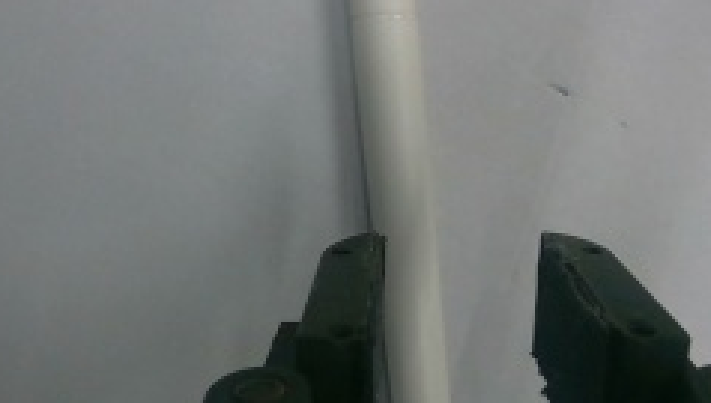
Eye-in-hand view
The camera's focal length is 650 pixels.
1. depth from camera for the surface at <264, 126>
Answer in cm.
13.0 cm
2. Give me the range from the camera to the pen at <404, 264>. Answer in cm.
13.1 cm
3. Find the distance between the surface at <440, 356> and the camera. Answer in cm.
13.5 cm
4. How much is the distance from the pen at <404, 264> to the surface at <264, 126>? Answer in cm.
3.9 cm
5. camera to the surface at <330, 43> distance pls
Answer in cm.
13.0 cm
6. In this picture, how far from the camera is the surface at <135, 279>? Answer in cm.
12.8 cm
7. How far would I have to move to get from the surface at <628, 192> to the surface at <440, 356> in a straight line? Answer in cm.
6.0 cm
